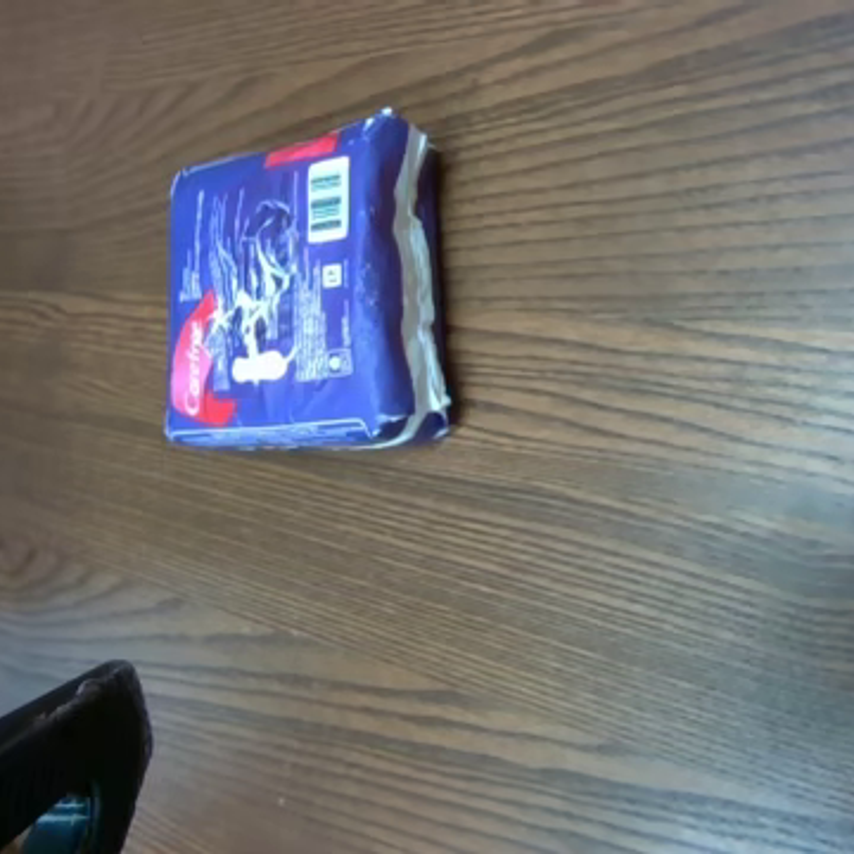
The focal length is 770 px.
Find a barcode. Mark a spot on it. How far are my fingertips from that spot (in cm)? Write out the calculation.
Where the fingertips would meet: at (513, 706), depth ≈ 9.5 cm
Barcode: at (328, 174), depth ≈ 30.1 cm
Forward = object depth − fingertip depth = 30.1 − 9.5 = 20.6 cm
Right of the fingertips ≈ -7.3 cm
Down from the fingertips ≈ -13.3 cm
Straight-line distance = √(forward² + right² + down²) = √(20.6² + (-7.3)² + (-13.3)²) = 25.6 cm
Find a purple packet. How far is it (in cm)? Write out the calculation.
Pixel: (302, 221)
Edge pixels: (308, 143), (308, 444)
Span in the image = 444 − 143 = 301 px
Physical span ≈ 12.1 cm
Depth = focal length × physical span ÷ span in the image = 770 × 12.1 ÷ 301 = 31.0 cm
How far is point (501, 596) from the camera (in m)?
0.32
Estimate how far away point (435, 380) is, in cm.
31.5
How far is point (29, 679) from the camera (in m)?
0.48
